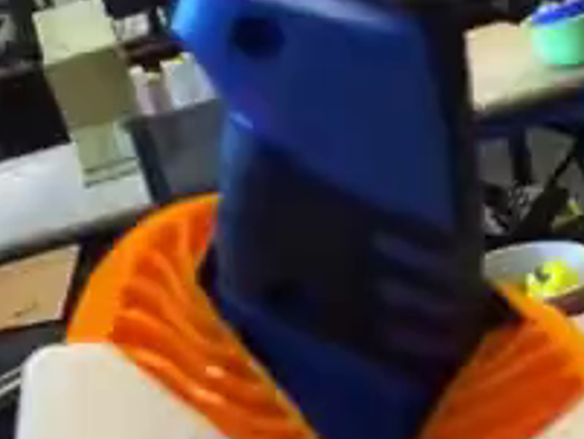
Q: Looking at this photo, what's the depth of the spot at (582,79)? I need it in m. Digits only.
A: 2.08
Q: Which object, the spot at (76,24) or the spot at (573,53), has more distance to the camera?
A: spot at (76,24)
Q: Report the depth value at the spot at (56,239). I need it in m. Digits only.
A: 2.24
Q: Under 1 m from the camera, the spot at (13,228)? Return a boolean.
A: False
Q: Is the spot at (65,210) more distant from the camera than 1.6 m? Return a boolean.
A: True
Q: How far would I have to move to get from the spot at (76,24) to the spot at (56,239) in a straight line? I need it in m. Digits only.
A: 0.70
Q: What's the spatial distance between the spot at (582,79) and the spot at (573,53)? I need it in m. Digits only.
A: 0.08
